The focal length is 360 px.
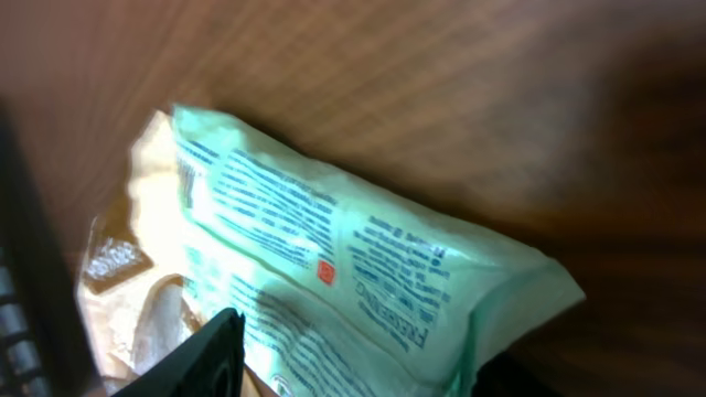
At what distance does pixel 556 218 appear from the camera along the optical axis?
0.241ft

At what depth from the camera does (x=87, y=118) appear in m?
0.230

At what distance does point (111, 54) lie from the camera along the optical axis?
187 millimetres

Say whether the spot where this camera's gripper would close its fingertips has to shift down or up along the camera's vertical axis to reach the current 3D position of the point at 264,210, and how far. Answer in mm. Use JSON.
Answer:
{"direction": "up", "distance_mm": 31}

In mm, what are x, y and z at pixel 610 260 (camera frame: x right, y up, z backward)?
(51, -13, -69)

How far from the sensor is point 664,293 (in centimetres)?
6.5

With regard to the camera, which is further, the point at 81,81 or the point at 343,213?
the point at 81,81

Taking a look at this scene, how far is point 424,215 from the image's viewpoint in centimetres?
8.1

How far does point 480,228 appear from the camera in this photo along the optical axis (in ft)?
0.260

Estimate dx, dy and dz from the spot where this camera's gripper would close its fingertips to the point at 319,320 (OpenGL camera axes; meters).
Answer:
(-0.008, 0.002, -0.001)

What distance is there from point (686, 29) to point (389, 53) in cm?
5.5

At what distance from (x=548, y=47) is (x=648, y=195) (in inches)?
1.28

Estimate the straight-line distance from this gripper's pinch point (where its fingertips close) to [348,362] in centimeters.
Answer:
0.8

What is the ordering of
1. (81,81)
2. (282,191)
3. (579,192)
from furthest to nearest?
(81,81) > (282,191) > (579,192)

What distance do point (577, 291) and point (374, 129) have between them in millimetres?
59

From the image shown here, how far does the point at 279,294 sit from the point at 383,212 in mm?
44

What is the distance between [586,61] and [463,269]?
0.147 feet

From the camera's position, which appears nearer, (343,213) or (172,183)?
(343,213)

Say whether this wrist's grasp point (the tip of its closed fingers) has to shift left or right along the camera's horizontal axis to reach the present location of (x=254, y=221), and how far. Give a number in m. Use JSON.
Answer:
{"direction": "left", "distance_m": 0.028}

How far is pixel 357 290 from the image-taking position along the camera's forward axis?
8.7cm

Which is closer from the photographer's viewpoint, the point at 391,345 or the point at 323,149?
the point at 391,345

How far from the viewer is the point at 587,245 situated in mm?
71

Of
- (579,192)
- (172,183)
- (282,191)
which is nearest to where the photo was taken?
(579,192)

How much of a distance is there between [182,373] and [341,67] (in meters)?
0.080

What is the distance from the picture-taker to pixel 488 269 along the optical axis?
0.069 meters

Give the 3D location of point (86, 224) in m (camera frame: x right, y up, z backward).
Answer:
(-0.212, -0.022, -0.285)

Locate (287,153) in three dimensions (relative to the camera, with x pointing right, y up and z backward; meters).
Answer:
(-0.018, 0.013, -0.104)
